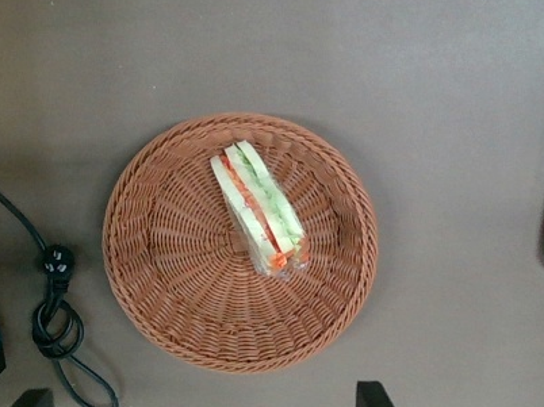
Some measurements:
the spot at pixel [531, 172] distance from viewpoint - 59 cm.
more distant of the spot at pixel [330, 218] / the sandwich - The spot at pixel [330, 218].
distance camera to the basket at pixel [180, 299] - 62 cm.
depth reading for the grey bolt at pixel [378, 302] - Not visible.
